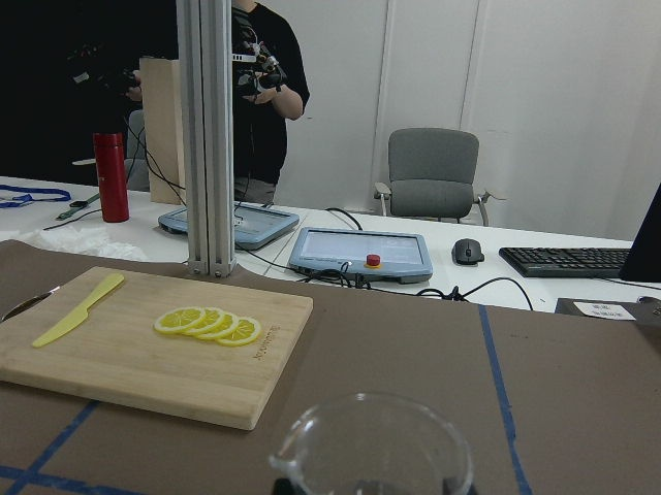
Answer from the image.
The distance from the camera to point x=198, y=387 is 46.3 centimetres.
The distance between the lens and point x=490, y=335 is 61.5 centimetres.
The camera depth at point x=606, y=142 is 237.0 centimetres.
Of point x=246, y=391 and point x=266, y=272, the one with the larger depth is point x=266, y=272.
Seen from the camera, point x=61, y=452 lies at a depth of 40.2 centimetres.
Point x=610, y=74 is at a depth of 226.2 centimetres.
In the real scene, point x=266, y=272 and point x=61, y=452 are separated by 60.2 centimetres, point to point.
